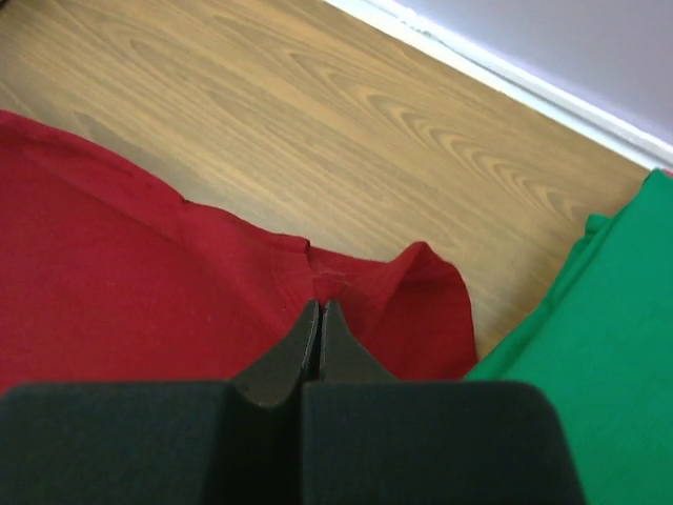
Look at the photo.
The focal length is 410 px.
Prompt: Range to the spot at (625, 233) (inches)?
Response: 9 inches

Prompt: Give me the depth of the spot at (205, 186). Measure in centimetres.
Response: 37 centimetres

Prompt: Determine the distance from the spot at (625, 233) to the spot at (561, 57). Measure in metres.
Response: 0.18 metres

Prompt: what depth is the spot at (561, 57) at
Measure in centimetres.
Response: 33 centimetres

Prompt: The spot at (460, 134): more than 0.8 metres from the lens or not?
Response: no

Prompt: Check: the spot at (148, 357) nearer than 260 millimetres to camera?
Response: no

